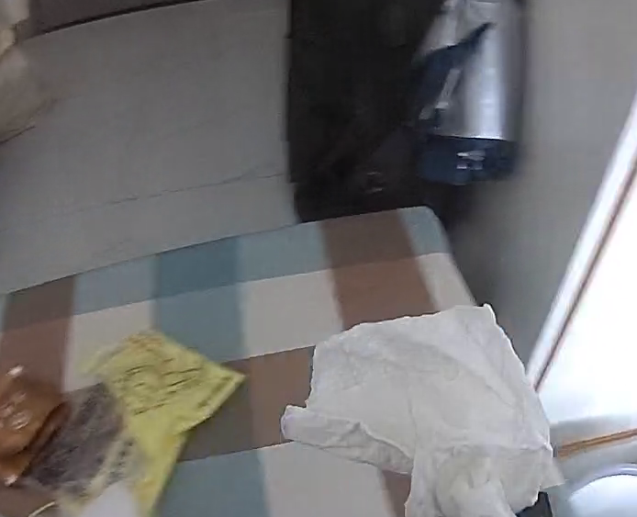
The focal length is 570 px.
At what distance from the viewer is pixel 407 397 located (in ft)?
0.41

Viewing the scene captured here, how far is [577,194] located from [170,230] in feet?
2.99

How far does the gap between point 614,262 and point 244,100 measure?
128.7 centimetres

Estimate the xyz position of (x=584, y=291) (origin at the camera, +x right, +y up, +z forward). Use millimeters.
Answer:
(197, -21, 390)

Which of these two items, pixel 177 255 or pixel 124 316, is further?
pixel 177 255

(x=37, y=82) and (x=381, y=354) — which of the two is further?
(x=37, y=82)

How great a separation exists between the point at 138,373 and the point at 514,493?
0.28m

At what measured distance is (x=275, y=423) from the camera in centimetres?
31.9

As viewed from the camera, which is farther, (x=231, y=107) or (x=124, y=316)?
(x=231, y=107)

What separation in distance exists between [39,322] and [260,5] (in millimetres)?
2035

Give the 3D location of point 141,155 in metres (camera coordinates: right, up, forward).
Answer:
(-0.442, 0.260, 1.336)

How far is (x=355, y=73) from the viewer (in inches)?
17.60

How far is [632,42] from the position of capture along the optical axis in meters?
0.27

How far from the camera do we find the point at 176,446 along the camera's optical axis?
303 millimetres

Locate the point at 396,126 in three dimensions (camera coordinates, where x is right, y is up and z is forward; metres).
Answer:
(0.060, 0.112, 0.466)

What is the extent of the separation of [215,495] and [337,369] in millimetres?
195

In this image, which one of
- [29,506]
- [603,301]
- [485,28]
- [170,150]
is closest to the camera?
[29,506]

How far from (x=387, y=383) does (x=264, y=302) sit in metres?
0.26

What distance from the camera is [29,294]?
0.41 m

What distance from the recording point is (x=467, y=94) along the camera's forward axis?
1.272 ft

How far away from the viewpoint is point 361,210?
0.48 m

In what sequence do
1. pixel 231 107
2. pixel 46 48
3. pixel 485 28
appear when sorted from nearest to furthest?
pixel 485 28 < pixel 231 107 < pixel 46 48

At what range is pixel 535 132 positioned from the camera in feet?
1.31
